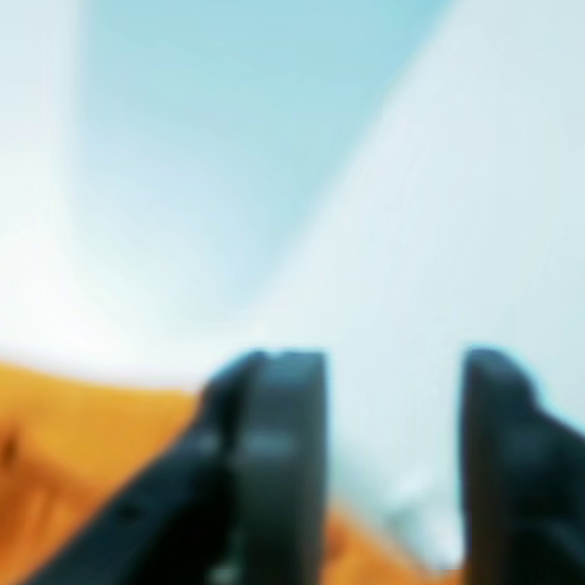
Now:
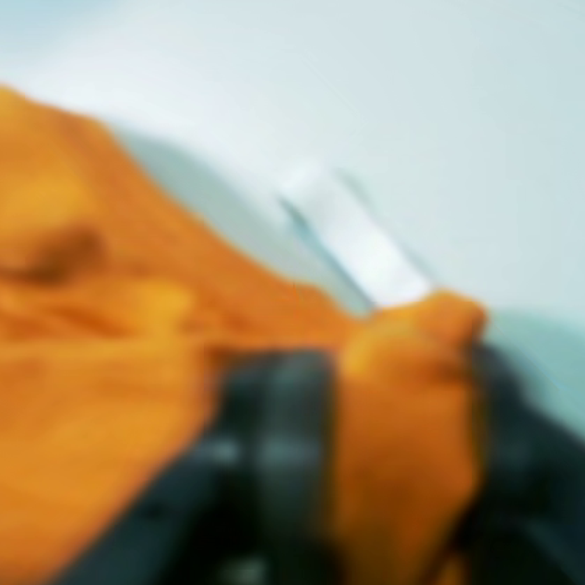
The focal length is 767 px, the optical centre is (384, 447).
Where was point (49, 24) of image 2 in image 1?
[196, 317]
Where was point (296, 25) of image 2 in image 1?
[380, 350]
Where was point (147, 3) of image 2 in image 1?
[273, 317]
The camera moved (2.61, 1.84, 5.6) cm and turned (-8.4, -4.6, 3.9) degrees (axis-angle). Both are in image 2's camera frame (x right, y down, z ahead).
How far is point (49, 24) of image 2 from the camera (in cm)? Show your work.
Match in image 1: (196, 317)
Lens distortion: small
Without the rotation = (196, 317) rotated by (8.4, 4.6, -3.9) degrees = (242, 212)
Shift in x = 242 - 49 = 193 px
Pixels from centre = 242 - 384 = -142 px
Depth = (focal length * move right - pixels from centre * move ahead) / shift = (767 * 2.61 - (-142) * 5.6) / 193 = (2001.87 - (-795.2)) / 193 = 2797.07 / 193 = 14.5 cm
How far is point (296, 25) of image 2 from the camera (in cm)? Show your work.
Match in image 1: (380, 350)
Lens distortion: small
Without the rotation = (380, 350) rotated by (8.4, 4.6, -3.9) degrees = (432, 231)
Shift in y = 231 - 25 = 206 px
Pixels from centre = 231 - 447 = -216 px
Depth = (focal length * move down - pixels from centre * move ahead) / shift = (767 * 1.84 - (-216) * 5.6) / 206 = (1411.28 - (-1209.6)) / 206 = 2620.88 / 206 = 12.7 cm
